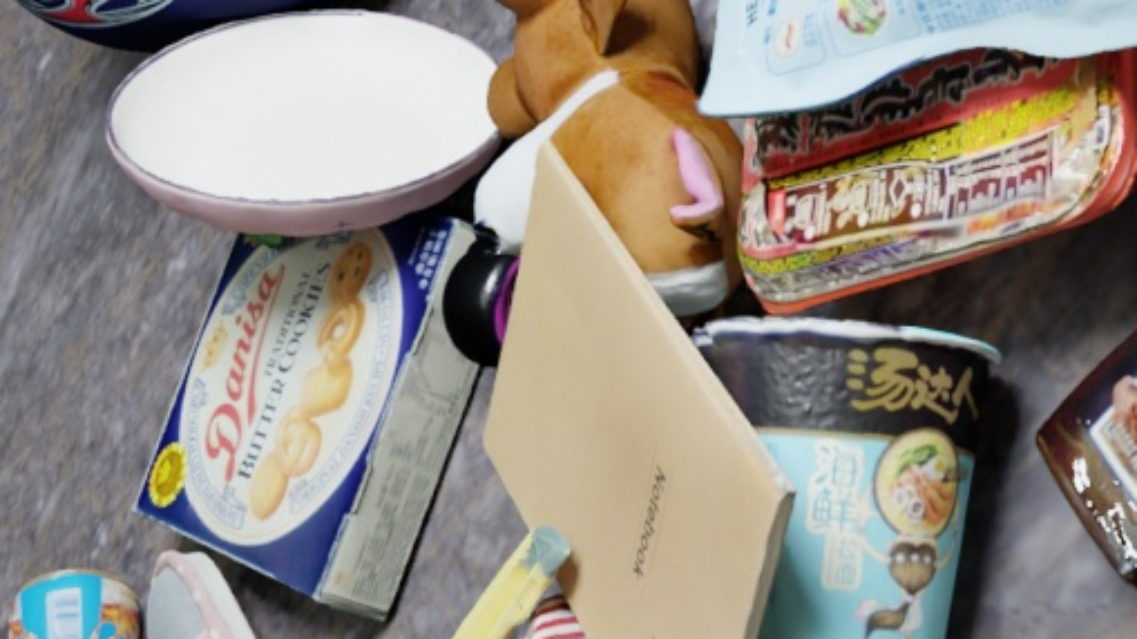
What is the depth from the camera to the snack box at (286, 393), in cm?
98.8
